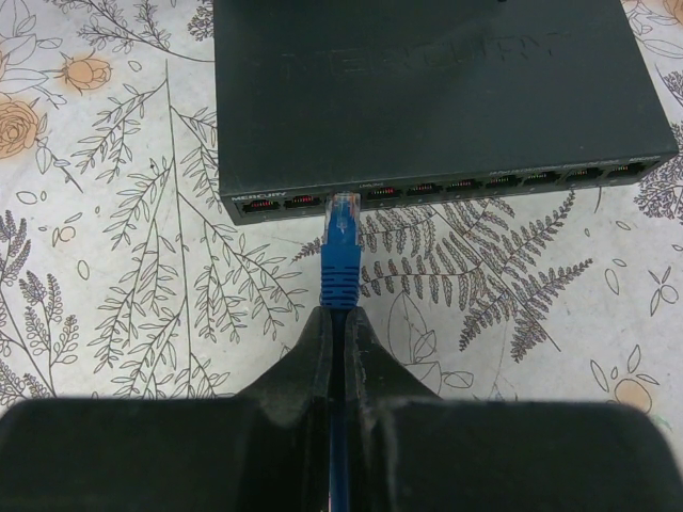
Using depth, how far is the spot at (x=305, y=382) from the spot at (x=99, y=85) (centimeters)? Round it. ~17 cm
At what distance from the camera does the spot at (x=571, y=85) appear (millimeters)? ~166 mm
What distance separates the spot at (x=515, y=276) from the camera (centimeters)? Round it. ~17 cm
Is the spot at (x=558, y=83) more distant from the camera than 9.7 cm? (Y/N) Y
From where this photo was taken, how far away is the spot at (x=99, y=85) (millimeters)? ~194 mm
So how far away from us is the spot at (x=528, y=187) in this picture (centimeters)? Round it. ~17 cm
